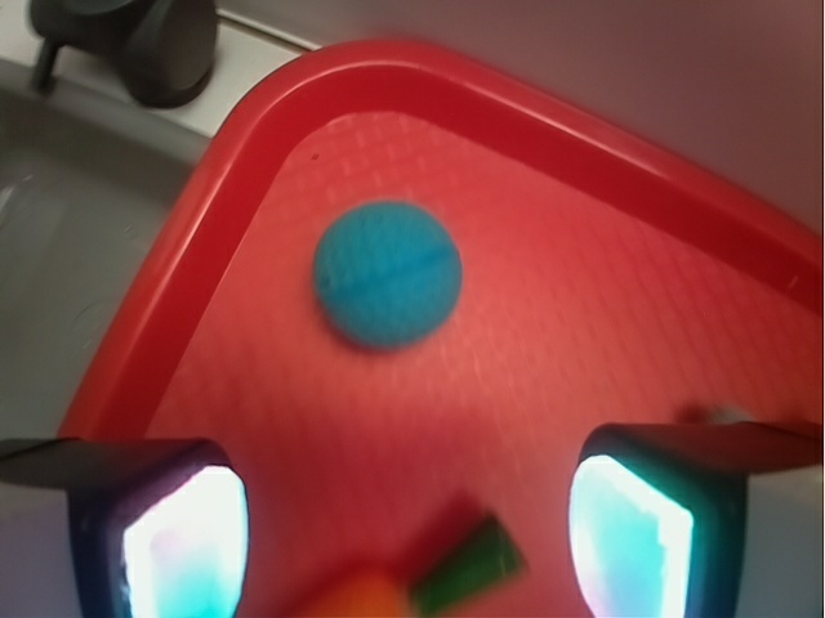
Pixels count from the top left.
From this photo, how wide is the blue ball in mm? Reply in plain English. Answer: The physical width of the blue ball comes out to 38 mm.
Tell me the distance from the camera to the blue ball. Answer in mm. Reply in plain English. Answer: Along the camera's viewing axis, the blue ball is 103 mm out.
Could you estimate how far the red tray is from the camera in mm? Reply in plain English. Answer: The distance from the camera to the red tray is 125 mm.
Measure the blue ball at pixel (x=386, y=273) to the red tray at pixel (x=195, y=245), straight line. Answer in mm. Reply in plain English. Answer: The blue ball and the red tray are 62 mm apart.
